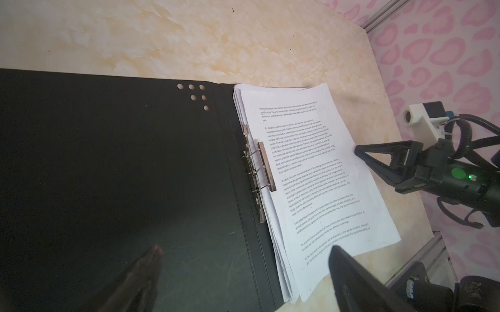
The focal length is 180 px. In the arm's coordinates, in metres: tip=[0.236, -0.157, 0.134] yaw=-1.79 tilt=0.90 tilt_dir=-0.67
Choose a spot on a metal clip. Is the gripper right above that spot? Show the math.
Metal clip: at (266, 167)
Spot straight below the gripper: (188, 236)
Error right in the picture ≈ 0.096 m
Error up in the picture ≈ 0.082 m
Picture right, in the arm's axes = (cos(yaw), sin(yaw)) = (cos(-1.79), sin(-1.79)) = (-0.217, -0.976)
Picture up, in the arm's axes = (-sin(yaw), cos(yaw)) = (0.976, -0.217)
Move = error right · picture right + error up · picture up = 0.096 · (-0.217, -0.976) + 0.082 · (0.976, -0.217) = (0.059, -0.111) m
New position = tip + move = (0.236, -0.157) + (0.059, -0.111) = (0.295, -0.268) m
Length of the move = √(0.059² + (-0.111)²) = 0.126 m
Lined up (within 0.02 m)? 0.126 ≥ 0.02, so no
